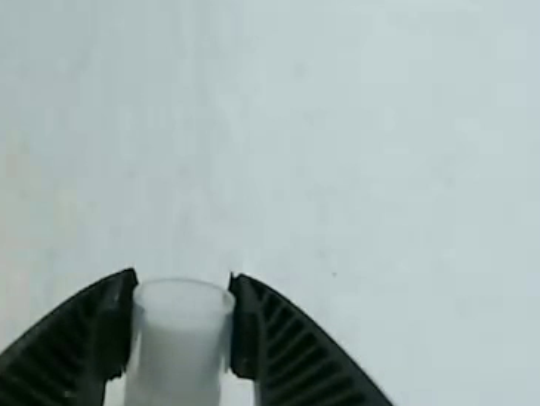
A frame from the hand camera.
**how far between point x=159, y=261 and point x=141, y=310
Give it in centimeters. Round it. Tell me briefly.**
Around 20cm, point to point.

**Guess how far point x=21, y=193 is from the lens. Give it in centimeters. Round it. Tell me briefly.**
Somewhere near 31cm.

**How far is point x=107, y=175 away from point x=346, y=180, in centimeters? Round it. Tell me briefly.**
Roughly 13cm.

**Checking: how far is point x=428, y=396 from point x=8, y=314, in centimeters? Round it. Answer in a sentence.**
I get 22cm.

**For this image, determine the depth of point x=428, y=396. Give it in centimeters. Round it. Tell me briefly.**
About 36cm.

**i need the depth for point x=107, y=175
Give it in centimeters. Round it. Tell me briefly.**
Around 32cm.

